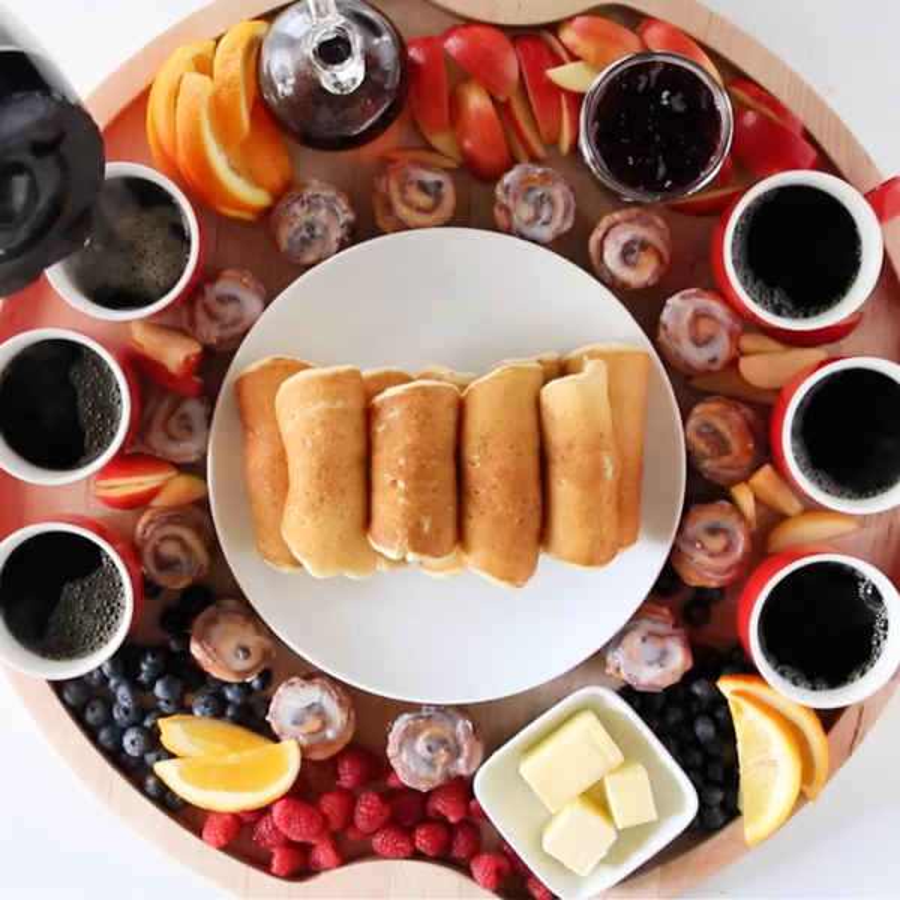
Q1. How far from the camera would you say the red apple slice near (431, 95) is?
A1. Close to 82.6 centimetres.

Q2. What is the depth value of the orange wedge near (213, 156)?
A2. The camera is 80.6 centimetres from the orange wedge near (213, 156).

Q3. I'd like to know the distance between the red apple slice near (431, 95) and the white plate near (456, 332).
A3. Roughly 12.8 centimetres in a straight line.

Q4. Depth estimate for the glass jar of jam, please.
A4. 80.6 centimetres, roughly.

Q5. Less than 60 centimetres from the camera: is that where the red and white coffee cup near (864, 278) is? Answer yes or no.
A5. no

